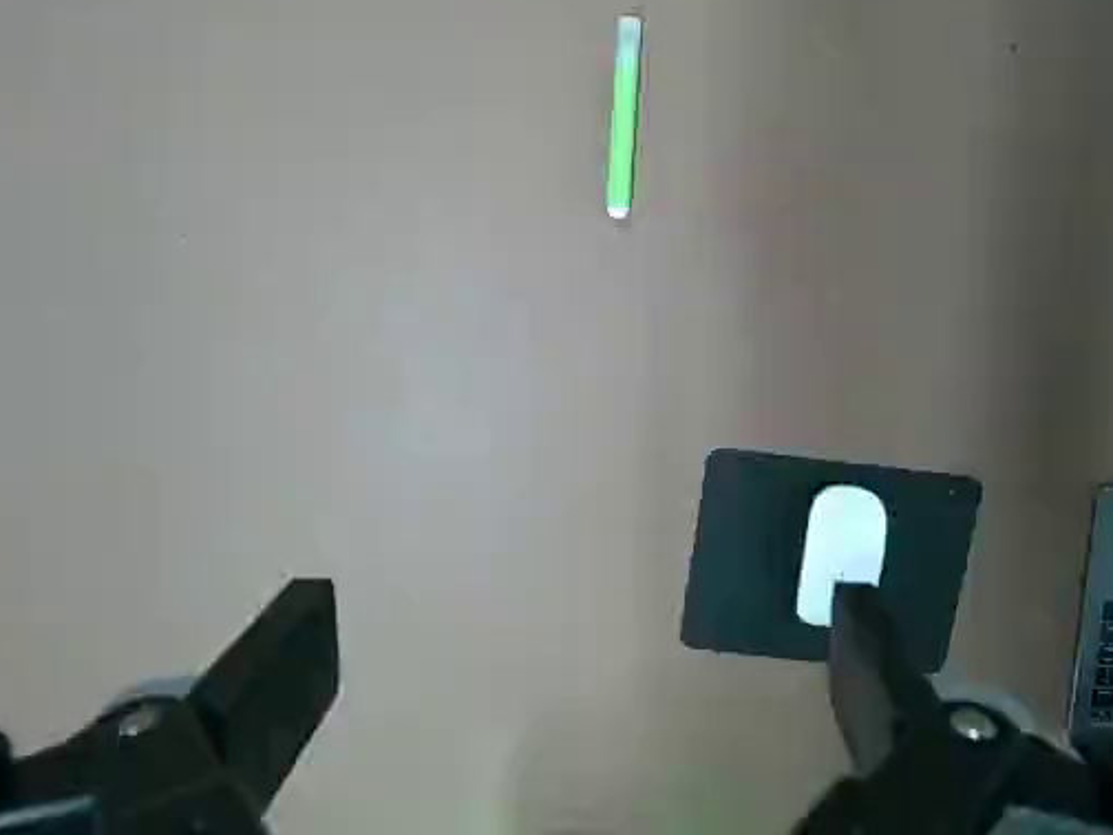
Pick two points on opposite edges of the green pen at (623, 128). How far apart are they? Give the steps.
True span ≈ 13.6 cm
Endpoints: (617, 219), (631, 17)
Apparent span = √((631 - 617)² + (219 - 17)²) = 202 px
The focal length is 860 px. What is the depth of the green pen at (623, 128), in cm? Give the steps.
Distance from the camera = focal length · true span / apparent span = 860 · 13.6 / 202 = 57.9 cm
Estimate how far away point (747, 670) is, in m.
0.665
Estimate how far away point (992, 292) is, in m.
0.611
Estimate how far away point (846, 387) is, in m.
0.623
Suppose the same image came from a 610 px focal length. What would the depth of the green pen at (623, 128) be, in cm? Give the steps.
Distance from the camera = focal length · true span / apparent span = 610 · 13.6 / 202 = 41.1 cm
